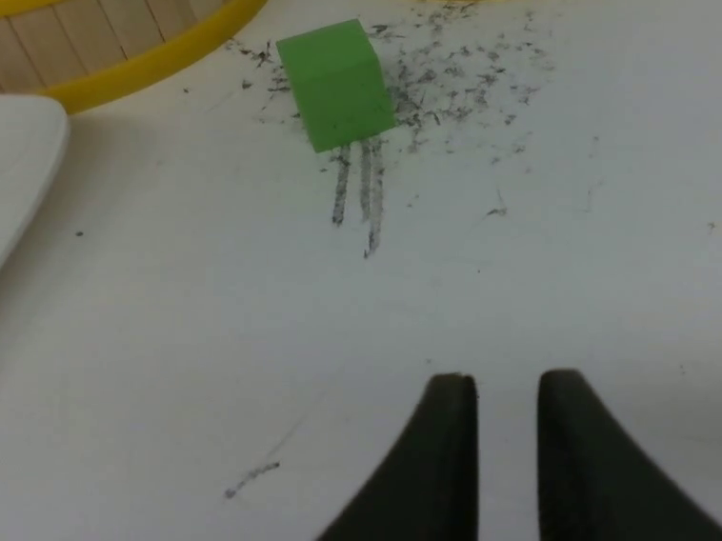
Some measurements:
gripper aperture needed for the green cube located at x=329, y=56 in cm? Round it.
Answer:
The real width of the green cube located at x=329, y=56 is roughly 4 cm.
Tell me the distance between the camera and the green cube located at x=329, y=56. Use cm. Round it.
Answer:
The camera is separated from the green cube located at x=329, y=56 by 34 cm.
